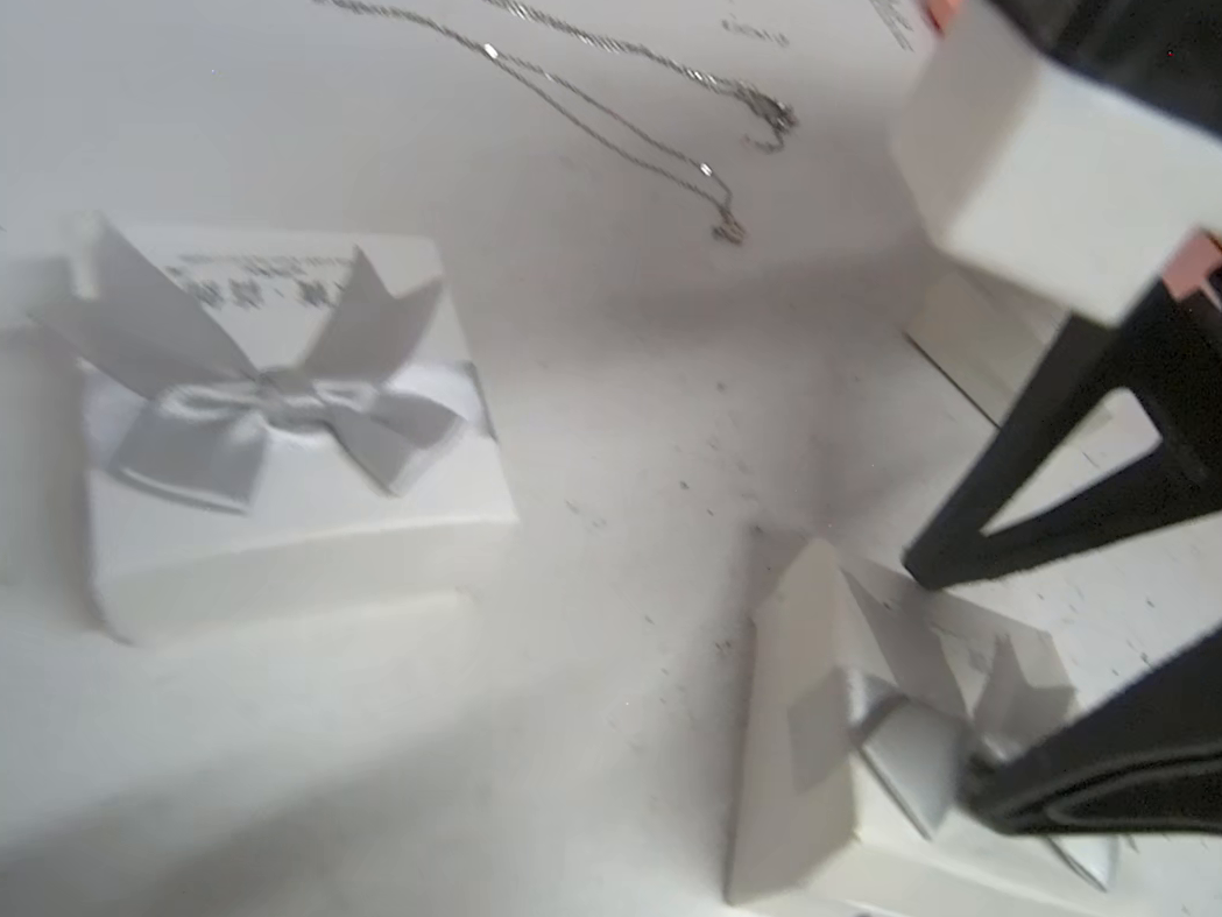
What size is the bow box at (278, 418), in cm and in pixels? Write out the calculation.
Physical size ≈ 7.8 cm
Edges: (246, 228), (311, 612)
Apparent size = sqrt((311 - 246)^2 + (612 - 228)^2) = 389 px
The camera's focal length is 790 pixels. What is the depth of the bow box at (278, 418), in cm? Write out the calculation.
Distance = focal length * physical size / apparent size = 790 * 7.8 / 389 = 15.8 cm
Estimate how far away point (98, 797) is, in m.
0.14
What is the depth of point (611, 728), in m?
0.19
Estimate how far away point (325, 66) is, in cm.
25.2
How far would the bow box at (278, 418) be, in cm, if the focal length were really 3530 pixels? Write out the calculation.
Distance = focal length * physical size / apparent size = 3530 * 7.8 / 389 = 70.8 cm
